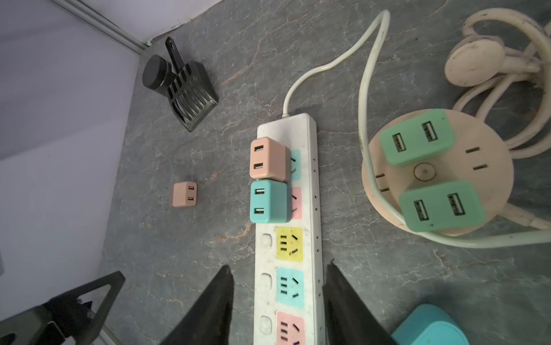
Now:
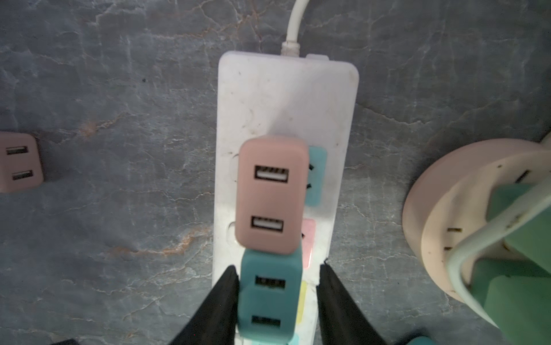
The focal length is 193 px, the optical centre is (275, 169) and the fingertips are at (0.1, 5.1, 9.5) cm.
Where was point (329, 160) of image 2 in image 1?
[301, 154]
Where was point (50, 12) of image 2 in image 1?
[209, 135]
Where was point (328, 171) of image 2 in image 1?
[302, 160]
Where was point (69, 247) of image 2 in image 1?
[199, 239]
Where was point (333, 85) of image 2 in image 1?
[298, 123]
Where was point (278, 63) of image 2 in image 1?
[276, 122]
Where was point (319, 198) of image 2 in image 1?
[300, 174]
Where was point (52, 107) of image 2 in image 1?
[204, 170]
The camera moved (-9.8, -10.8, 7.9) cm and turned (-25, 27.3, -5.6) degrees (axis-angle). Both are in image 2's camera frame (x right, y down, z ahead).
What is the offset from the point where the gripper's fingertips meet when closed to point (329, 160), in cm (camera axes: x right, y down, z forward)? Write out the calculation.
In image 1: (301, 154)
Lens distortion: small
Without the rotation = (301, 154) rotated by (25, -27.3, 5.6) degrees = (208, 53)
Parallax in x = 208 − 329 = -121 px
Pixels from centre = 208 − 275 = -67 px
Depth = (focal length × move right − pixels from centre × move ahead) ÷ parallax = (193 × (-9.8) − (-67) × 7.9) ÷ (-121) = (-1891.4 − (-529.3)) ÷ (-121) = -1362.1 ÷ (-121) = 11.3 cm
Right of the camera = (x − centre x) × depth ÷ focal length = (329 − 275) × 11.3 ÷ 193 = 3.2 cm
Down from the camera = (y − centre y) × depth ÷ focal length = (160 − 169) × 11.3 ÷ 193 = -0.5 cm
Offset = (right, down, depth) − fingertips = (3.2, -0.5, 11.3) − (0.1, 5.1, 9.5) = (3.1, -5.6, 1.8) cm
Between the fingers? no
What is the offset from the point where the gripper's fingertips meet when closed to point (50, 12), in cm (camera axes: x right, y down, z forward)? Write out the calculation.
In image 1: (209, 135)
Lens distortion: small
Without the rotation = (209, 135) rotated by (25, -27.3, 5.6) degrees = (42, -28)
Parallax in y = -28 − 12 = -40 px
Pixels from centre = -28 − 169 = -197 px
Depth = (focal length × move down − pixels from centre × move ahead) ÷ parallax = (193 × (-10.8) − (-197) × 7.9) ÷ (-40) = (-2084.4 − (-1556.3)) ÷ (-40) = -528.1 ÷ (-40) = 13.2 cm
Right of the camera ≈ -15.4 cm
Down from the camera ≈ -10.0 cm
Offset = (right, down, depth) − fingertips = (-15.4, -10.0, 13.2) − (0.1, 5.1, 9.5) = (-15.5, -15.1, 3.7) cm
Between the fingers? no
